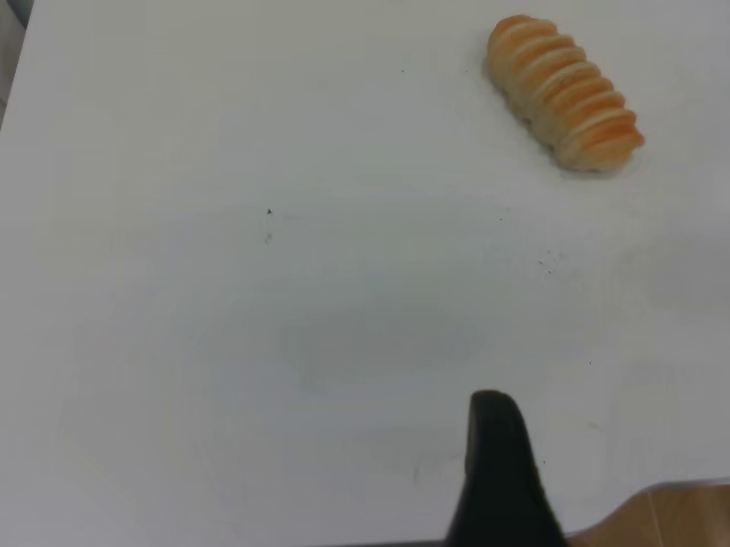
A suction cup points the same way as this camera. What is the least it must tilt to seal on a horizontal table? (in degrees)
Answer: about 27°
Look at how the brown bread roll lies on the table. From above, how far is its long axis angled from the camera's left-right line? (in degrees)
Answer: about 63°
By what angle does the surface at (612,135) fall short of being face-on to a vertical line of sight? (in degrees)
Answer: about 16°
